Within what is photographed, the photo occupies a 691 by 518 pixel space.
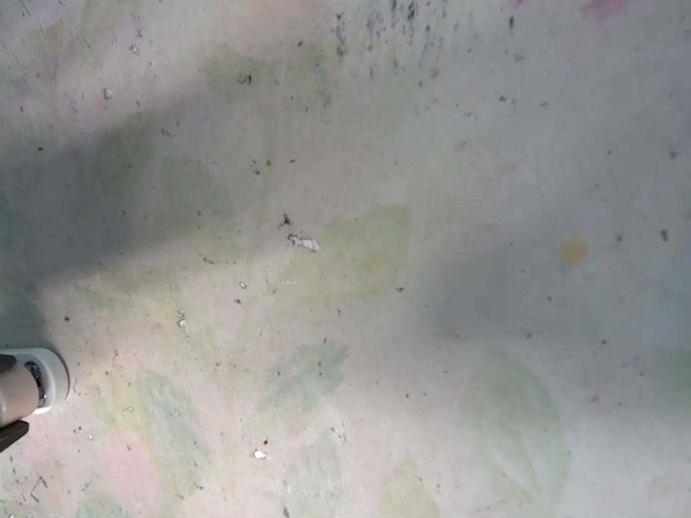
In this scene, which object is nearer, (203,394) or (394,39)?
(394,39)

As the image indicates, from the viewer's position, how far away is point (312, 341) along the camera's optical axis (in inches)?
6.08

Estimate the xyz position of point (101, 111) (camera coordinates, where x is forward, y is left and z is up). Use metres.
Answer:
(0.171, 0.099, 0.056)

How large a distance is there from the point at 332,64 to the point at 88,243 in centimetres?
12.0

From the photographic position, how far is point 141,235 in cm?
16.9

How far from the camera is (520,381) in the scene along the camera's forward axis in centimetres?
14.0

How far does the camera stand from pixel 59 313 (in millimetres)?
180

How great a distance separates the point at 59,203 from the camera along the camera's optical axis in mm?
178

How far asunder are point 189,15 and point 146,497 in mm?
182

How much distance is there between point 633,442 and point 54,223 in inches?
8.83

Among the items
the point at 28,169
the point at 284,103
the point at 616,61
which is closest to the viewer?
the point at 616,61

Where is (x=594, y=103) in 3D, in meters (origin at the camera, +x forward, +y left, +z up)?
(0.134, -0.067, 0.039)

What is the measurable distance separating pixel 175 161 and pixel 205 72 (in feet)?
0.10

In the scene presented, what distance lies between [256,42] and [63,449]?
0.609 ft

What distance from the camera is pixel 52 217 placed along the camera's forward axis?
0.18m

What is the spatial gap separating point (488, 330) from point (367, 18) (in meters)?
0.10

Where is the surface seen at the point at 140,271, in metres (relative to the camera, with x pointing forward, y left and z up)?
(0.169, 0.084, -0.005)

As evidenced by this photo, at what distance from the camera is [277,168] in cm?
15.5

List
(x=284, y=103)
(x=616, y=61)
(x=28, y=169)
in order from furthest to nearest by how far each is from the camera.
(x=28, y=169)
(x=284, y=103)
(x=616, y=61)

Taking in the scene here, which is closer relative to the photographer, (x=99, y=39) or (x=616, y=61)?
(x=616, y=61)

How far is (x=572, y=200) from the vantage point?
0.14 meters

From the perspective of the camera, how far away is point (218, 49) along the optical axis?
0.519 ft

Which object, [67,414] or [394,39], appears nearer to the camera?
[394,39]
